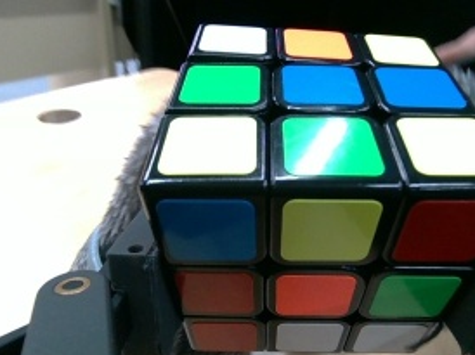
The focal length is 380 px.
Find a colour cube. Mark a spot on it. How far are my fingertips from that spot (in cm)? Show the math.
Where the fingertips would meet: at (295, 232), depth ≈ 11.4 cm
Colour cube: at (335, 186), depth ≈ 6.4 cm
Ahead = object depth − fingertip depth = 6.4 − 11.4 = -5.0 cm
Right of the fingertips ≈ 0.3 cm
Down from the fingertips ≈ -1.1 cm
Total distance = √(ahead² + right² + down²) = √((-5.0)² + 0.3² + (-1.1)²) = 5.1 cm
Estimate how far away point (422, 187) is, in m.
0.06
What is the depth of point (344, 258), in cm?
7.6
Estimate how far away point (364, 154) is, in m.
0.07
